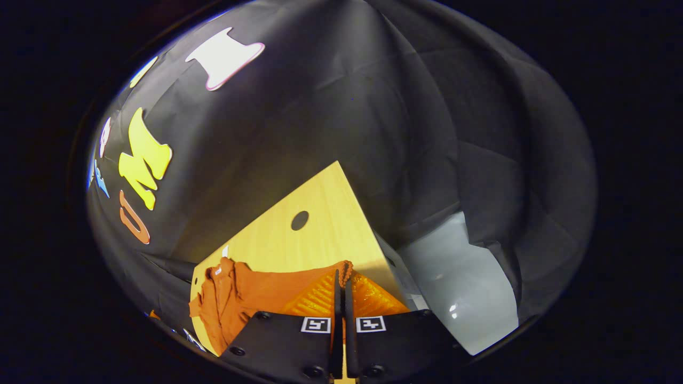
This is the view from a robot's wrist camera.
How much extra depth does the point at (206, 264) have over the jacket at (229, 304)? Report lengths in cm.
It's 29.3 cm deeper.
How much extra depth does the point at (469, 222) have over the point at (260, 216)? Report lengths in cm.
It's 12.5 cm deeper.
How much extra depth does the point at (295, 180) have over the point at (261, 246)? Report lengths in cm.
It's 8.2 cm deeper.
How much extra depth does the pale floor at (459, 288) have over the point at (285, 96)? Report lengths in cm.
It's 27.3 cm deeper.
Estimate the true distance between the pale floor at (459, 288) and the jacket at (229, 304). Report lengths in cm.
About 97.4 cm, straight-line.
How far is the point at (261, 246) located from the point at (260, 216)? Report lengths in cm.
Roughly 15.1 cm.
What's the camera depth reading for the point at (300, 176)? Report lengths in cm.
Somewhere near 48.9 cm.
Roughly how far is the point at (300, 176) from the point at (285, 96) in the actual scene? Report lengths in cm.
About 26.2 cm.
